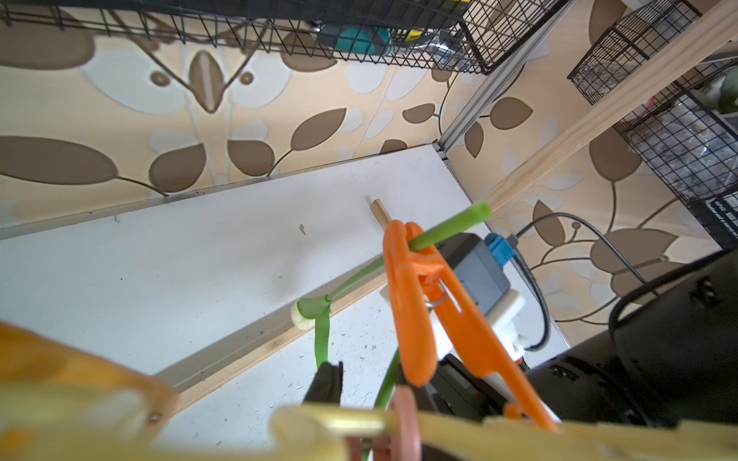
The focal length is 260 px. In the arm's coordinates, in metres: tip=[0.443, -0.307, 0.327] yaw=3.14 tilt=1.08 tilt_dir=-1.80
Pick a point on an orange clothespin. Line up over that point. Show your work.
Orange clothespin: pixel (403, 286)
Spot straight below the gripper: (368, 375)
Gap right in the picture ≈ 0.002 m
Gap up in the picture ≈ 0.023 m
Picture right, in the arm's axes = (cos(yaw), sin(yaw)) = (cos(3.14), sin(3.14)) = (-1.000, 0.002)
Picture up, in the arm's axes = (-sin(yaw), cos(yaw)) = (-0.002, -1.000)
Move = gap right · picture right + gap up · picture up = 0.002 · (-1.000, 0.002) + 0.023 · (-0.002, -1.000) = (-0.002, -0.023) m
Target = tip + move = (0.443, -0.307) + (-0.002, -0.023) = (0.441, -0.330) m
Distance to move = √((-0.002)² + (-0.023)²) = 0.023 m
Already lined up (within 0.02 m)? 0.023 ≥ 0.02, so no
